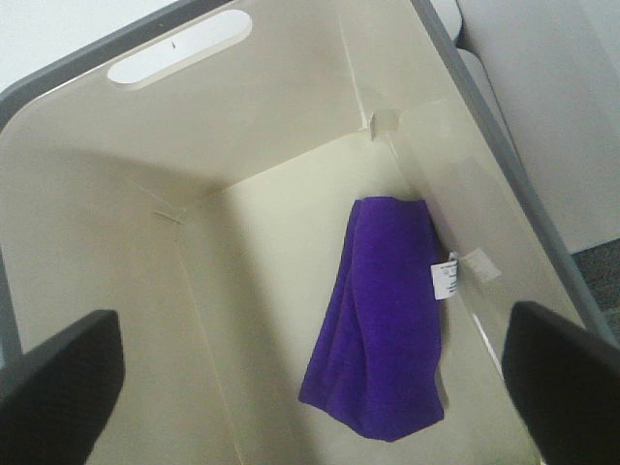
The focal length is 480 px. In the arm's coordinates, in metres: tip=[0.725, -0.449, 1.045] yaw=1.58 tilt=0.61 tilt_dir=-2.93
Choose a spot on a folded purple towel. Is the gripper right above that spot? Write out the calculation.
Folded purple towel: pixel (383, 315)
Where the gripper would land: (349, 334)
Error right in the image: about 0.025 m
Error up in the image: about 0.014 m
Image right, in the arm's axes = (cos(yaw), sin(yaw)) = (cos(1.58), sin(1.58)) = (-0.009, 1.000)
Image up, in the arm's axes = (-sin(yaw), cos(yaw)) = (-1.000, -0.009)
Move = error right * image right + error up * image up = 0.025 * (-0.009, 1.000) + 0.014 * (-1.000, -0.009) = (-0.014, 0.025) m
New position = tip + move = (0.725, -0.449) + (-0.014, 0.025) = (0.711, -0.424) m
Length of the move = sqrt((-0.014)^2 + 0.025^2) = 0.029 m
Lined up (within 0.02 m)? 0.029 >= 0.02, so no
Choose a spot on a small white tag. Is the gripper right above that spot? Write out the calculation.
Small white tag: pixel (445, 279)
Where the gripper would land: (349, 334)
Error right in the image: about 0.070 m
Error up in the image: about 0.040 m
Image right, in the arm's axes = (cos(yaw), sin(yaw)) = (cos(1.58), sin(1.58)) = (-0.009, 1.000)
Image up, in the arm's axes = (-sin(yaw), cos(yaw)) = (-1.000, -0.009)
Move = error right * image right + error up * image up = 0.070 * (-0.009, 1.000) + 0.040 * (-1.000, -0.009) = (-0.041, 0.070) m
New position = tip + move = (0.725, -0.449) + (-0.041, 0.070) = (0.684, -0.379) m
Length of the move = sqrt((-0.041)^2 + 0.070^2) = 0.081 m
Lined up (within 0.02 m)? 0.081 >= 0.02, so no
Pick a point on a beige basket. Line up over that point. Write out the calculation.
Beige basket: pixel (195, 145)
Where the gripper would land: (349, 334)
Error right in the image: about -0.109 m
Error up in the image: about 0.136 m
Image right, in the arm's axes = (cos(yaw), sin(yaw)) = (cos(1.58), sin(1.58)) = (-0.009, 1.000)
Image up, in the arm's axes = (-sin(yaw), cos(yaw)) = (-1.000, -0.009)
Move = error right * image right + error up * image up = -0.109 * (-0.009, 1.000) + 0.136 * (-1.000, -0.009) = (-0.135, -0.110) m
New position = tip + move = (0.725, -0.449) + (-0.135, -0.110) = (0.590, -0.559) m
Length of the move = sqrt((-0.135)^2 + (-0.110)^2) = 0.174 m
Lined up to begin with (within 0.02 m)? 0.174 >= 0.02, so no
